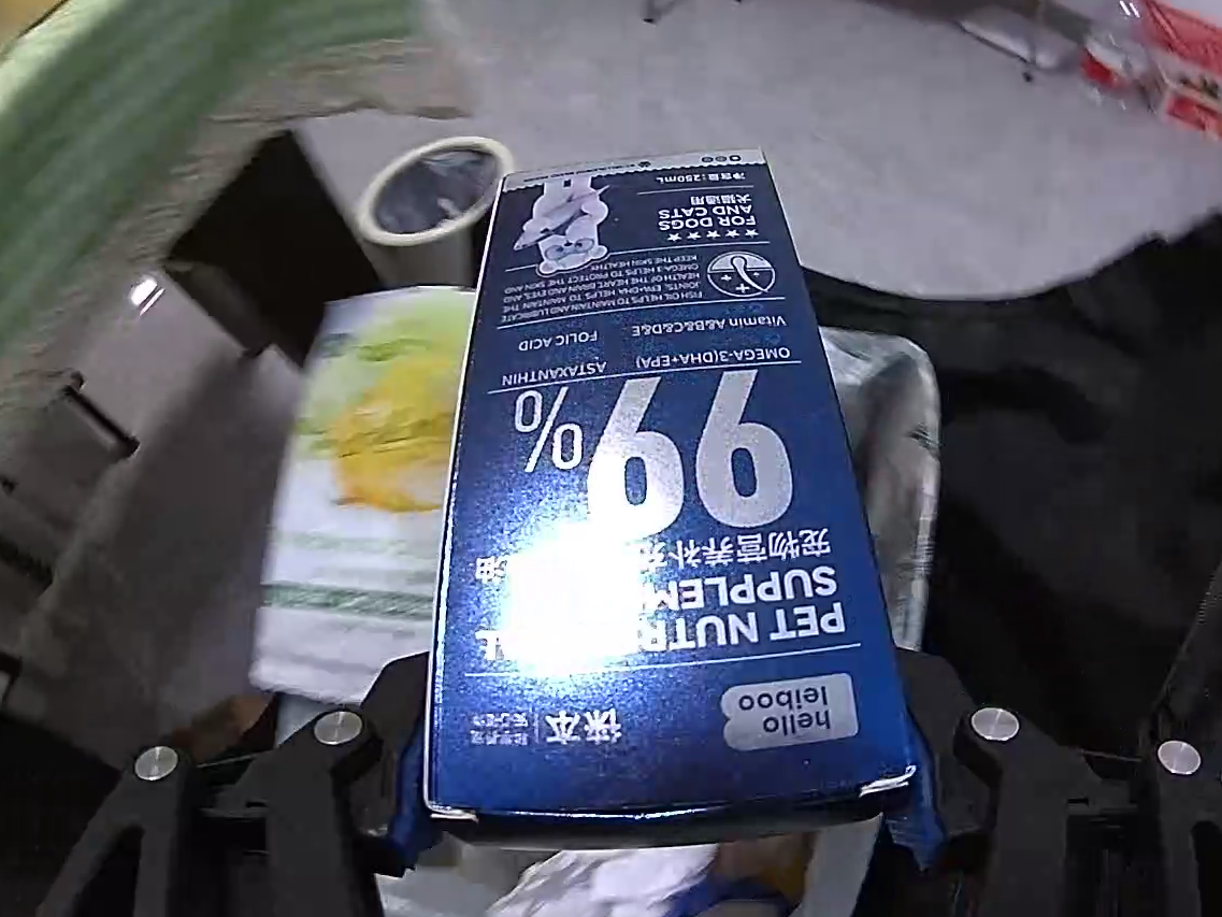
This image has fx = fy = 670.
Question: Along the viewing direction, how far away is the blue pet-supplement box at (663,643)? [cm] Digits only.
Answer: 8.0

Question: The blue pet-supplement box at (663,643) width? [cm] Digits only.
Answer: 5.9

